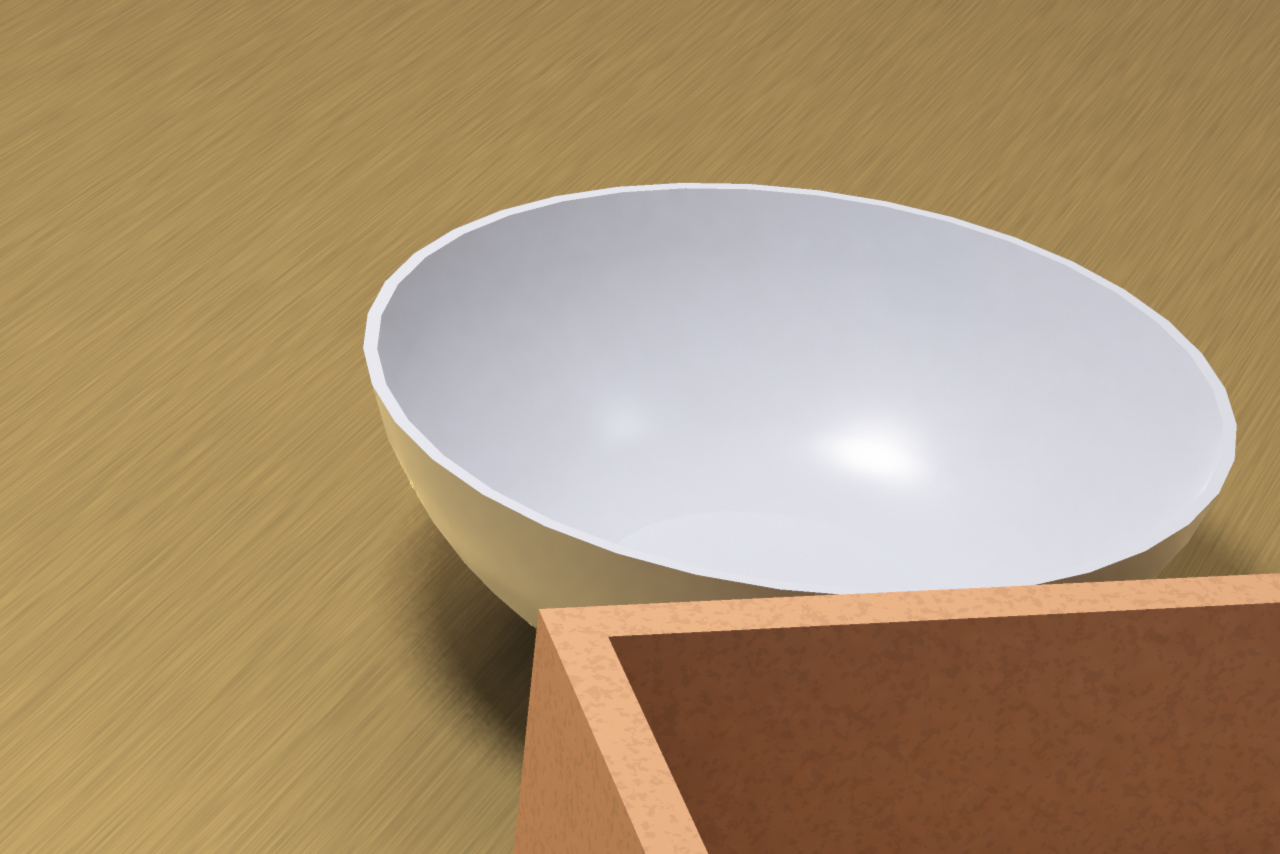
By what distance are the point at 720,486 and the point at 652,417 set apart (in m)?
0.024

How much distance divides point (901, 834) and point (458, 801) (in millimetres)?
97

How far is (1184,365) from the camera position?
0.837 meters

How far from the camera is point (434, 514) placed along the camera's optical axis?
0.779 metres

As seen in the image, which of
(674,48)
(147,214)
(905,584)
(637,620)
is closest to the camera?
(637,620)

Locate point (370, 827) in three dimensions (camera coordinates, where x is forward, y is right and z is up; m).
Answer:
(0.749, -0.055, -0.082)

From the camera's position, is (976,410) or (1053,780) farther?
(976,410)

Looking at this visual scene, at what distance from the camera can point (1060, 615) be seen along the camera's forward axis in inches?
27.75

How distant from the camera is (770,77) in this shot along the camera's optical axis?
1.119m

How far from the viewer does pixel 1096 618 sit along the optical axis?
27.85 inches

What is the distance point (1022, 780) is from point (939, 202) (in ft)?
1.163

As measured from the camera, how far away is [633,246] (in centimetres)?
88.6

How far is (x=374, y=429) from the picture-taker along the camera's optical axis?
898 millimetres

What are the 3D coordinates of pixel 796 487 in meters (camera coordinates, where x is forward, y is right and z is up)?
(0.880, 0.037, -0.014)

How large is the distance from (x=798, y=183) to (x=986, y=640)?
366 millimetres

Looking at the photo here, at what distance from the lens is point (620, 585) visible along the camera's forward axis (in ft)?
2.418

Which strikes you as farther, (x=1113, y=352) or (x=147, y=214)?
(x=147, y=214)

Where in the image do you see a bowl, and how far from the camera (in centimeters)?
[784,402], 89.0 centimeters
